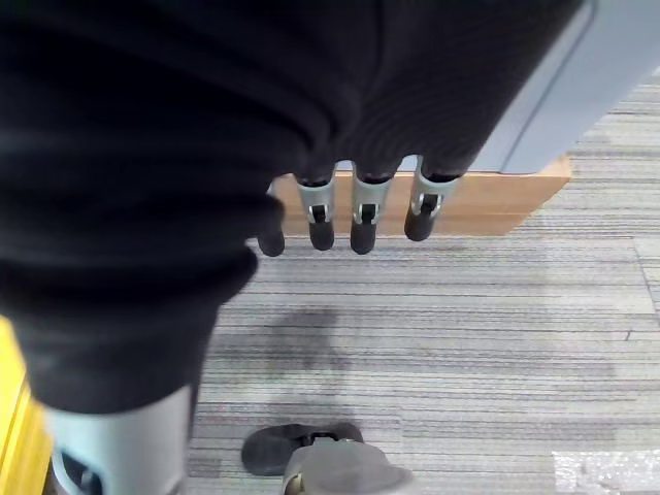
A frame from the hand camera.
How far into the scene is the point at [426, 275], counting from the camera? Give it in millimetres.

Roughly 544 millimetres.

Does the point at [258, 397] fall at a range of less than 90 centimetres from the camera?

Yes.

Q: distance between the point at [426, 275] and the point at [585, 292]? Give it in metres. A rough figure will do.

Roughly 0.25 metres.

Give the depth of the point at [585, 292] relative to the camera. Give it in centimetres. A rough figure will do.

Roughly 53 centimetres.

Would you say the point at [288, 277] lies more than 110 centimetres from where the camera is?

No.

